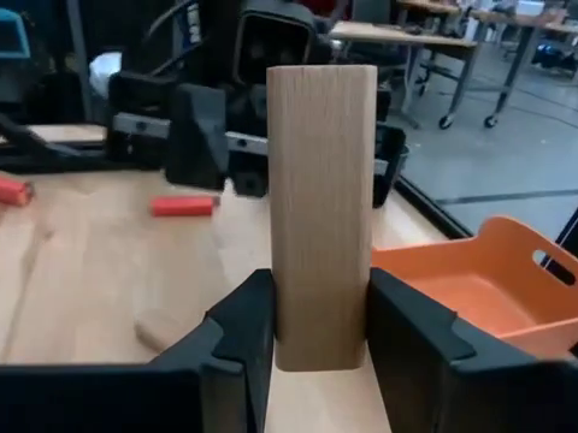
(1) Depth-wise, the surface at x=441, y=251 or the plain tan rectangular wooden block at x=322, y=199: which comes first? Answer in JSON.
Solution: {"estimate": "plain tan rectangular wooden block at x=322, y=199"}
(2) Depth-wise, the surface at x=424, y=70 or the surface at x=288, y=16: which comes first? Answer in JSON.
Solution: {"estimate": "surface at x=288, y=16"}
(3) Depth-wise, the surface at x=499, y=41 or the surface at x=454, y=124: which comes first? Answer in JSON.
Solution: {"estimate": "surface at x=454, y=124"}
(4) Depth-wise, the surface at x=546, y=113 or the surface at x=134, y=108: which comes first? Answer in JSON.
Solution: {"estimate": "surface at x=134, y=108"}
